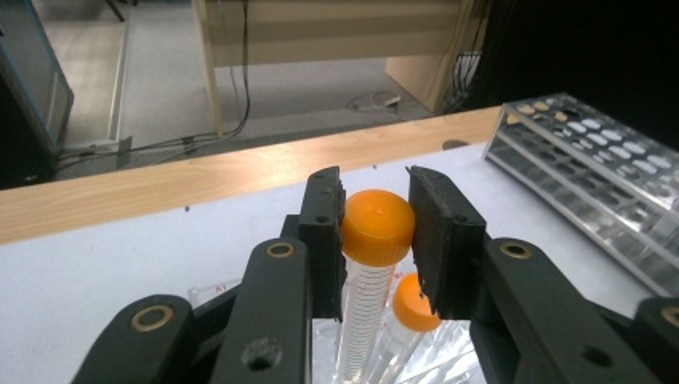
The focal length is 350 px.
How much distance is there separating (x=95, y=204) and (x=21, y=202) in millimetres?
65

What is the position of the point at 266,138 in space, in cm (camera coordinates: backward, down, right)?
(-161.9, -25.0, -33.8)

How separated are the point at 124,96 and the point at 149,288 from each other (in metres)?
1.91

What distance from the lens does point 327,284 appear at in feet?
0.26

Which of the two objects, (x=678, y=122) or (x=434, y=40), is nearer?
(x=678, y=122)

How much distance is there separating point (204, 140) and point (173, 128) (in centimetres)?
18.5

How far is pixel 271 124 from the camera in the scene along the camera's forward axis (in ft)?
5.62

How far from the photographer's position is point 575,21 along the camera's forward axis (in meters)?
1.09

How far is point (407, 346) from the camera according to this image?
15.0 cm

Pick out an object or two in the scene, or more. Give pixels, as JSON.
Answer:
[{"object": "clear plastic tube", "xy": [370, 264]}]

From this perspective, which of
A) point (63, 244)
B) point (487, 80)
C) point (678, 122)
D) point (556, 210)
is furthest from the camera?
point (487, 80)

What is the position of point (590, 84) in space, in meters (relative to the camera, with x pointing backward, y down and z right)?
(-1.083, -0.340, 0.788)

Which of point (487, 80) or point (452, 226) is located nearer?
point (452, 226)

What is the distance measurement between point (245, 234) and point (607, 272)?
323 mm

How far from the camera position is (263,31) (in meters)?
1.34

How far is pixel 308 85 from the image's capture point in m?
2.08

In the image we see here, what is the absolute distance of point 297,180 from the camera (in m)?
0.40

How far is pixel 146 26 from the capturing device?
2.63 meters
